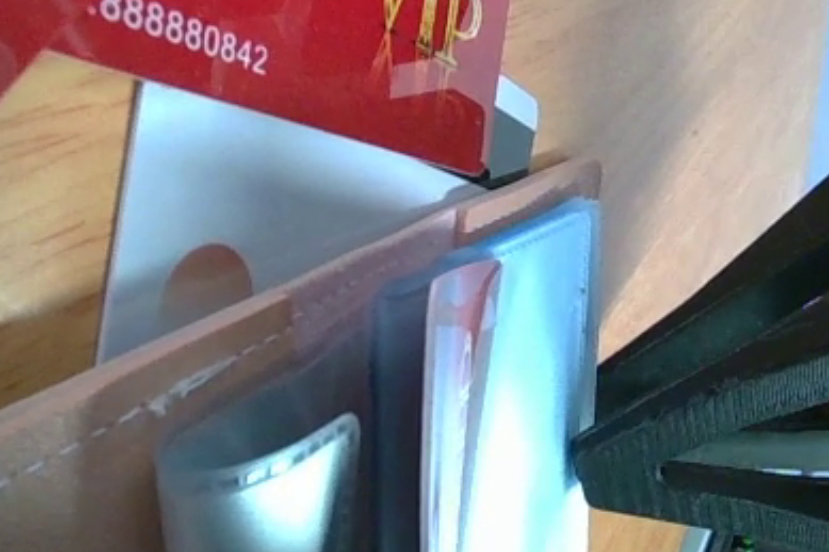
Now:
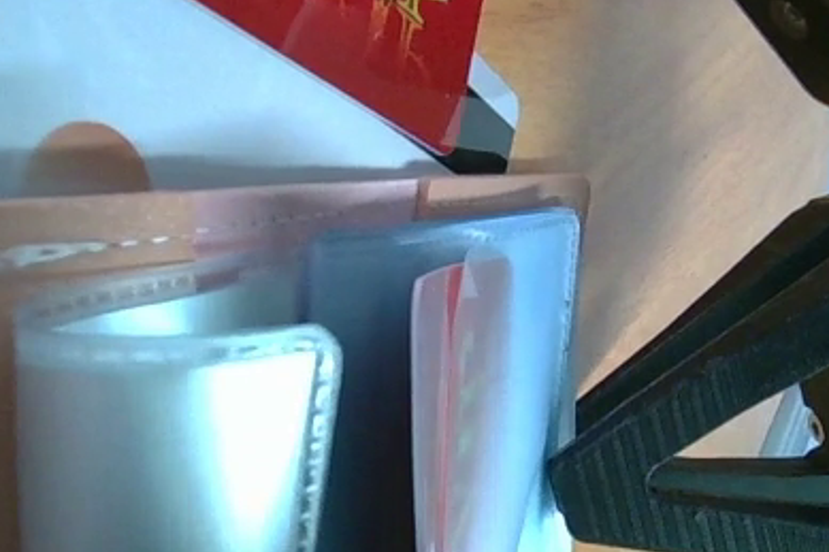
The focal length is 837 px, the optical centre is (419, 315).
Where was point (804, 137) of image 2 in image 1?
[792, 81]
